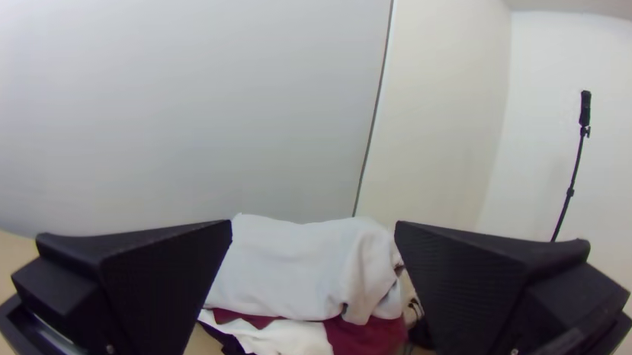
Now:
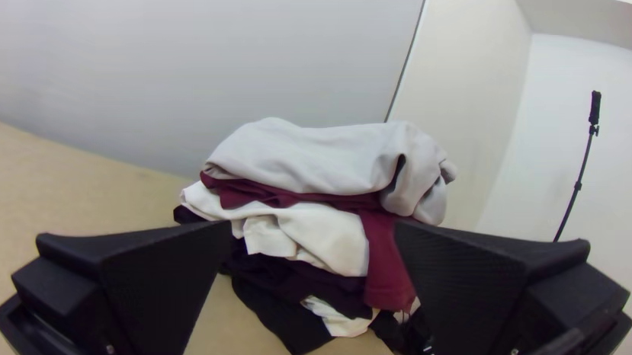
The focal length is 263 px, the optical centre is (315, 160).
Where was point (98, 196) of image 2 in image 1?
hidden
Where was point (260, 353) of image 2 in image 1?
out of view
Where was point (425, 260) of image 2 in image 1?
on the gripper
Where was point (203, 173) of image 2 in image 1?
hidden
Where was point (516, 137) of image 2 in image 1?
[508, 126]
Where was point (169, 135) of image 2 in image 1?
[162, 218]
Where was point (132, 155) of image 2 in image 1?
hidden
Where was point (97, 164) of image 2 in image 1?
hidden
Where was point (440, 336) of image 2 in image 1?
on the gripper
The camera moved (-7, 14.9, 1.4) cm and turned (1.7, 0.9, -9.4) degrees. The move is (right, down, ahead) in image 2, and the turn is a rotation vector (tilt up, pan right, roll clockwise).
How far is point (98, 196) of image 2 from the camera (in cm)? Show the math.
Match in image 1: hidden, so can't triangulate
Depth ~ 30.0 cm
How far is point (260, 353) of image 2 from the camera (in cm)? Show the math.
Match in image 1: out of view, so can't triangulate
Depth ~ 19.0 cm
